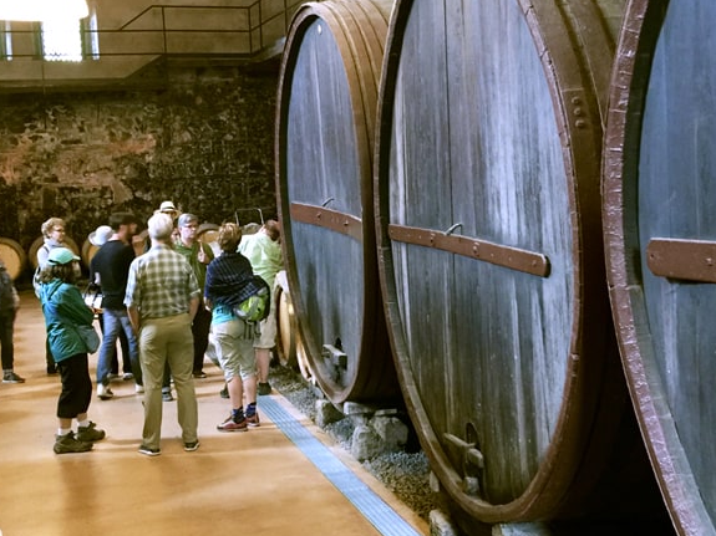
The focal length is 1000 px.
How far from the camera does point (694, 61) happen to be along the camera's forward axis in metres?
2.12

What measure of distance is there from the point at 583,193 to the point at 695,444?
720 millimetres

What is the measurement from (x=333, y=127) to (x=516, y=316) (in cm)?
223

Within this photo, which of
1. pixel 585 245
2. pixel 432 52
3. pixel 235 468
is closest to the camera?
pixel 585 245

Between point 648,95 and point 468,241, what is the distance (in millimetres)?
1264

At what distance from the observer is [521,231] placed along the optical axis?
3112 mm

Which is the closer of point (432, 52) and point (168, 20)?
point (432, 52)

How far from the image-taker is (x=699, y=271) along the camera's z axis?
7.04 ft

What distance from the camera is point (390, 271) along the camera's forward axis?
4.33 metres

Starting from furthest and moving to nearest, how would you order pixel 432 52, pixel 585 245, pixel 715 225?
pixel 432 52 → pixel 585 245 → pixel 715 225

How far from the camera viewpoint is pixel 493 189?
130 inches

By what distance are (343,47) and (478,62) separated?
4.88 ft

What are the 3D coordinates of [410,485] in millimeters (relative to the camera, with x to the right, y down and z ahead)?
(271, 1131, 5209)

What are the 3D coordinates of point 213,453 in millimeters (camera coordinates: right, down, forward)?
(-893, 1147, 6167)

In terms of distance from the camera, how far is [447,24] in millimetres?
3539

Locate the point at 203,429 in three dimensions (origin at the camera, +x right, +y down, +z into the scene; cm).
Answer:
(-105, 110, 679)

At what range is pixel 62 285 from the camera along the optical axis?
6.22 m

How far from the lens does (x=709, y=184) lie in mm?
2122

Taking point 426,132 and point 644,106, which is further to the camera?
point 426,132

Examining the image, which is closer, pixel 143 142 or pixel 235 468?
pixel 235 468

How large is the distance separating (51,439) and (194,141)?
12.4m

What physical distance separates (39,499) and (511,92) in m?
3.61

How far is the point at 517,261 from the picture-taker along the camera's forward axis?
309 centimetres
